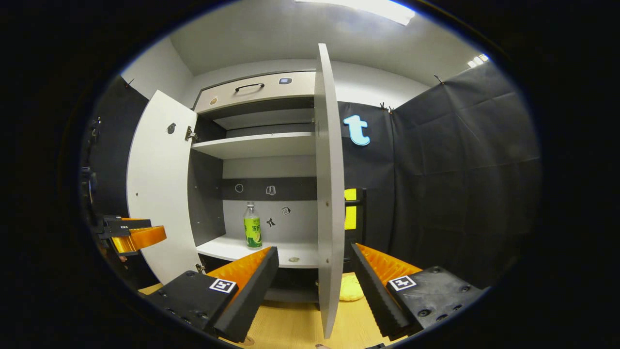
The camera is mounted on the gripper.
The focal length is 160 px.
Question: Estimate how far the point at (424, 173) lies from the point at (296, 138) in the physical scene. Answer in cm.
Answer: Around 86.9 cm.

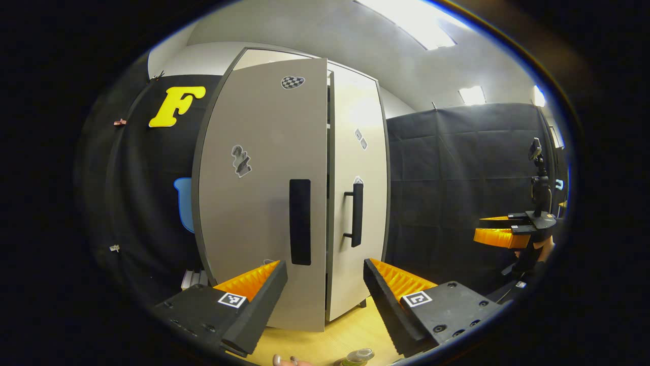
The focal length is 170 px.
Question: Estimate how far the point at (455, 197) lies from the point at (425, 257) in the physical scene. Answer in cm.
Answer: Around 53.2 cm.

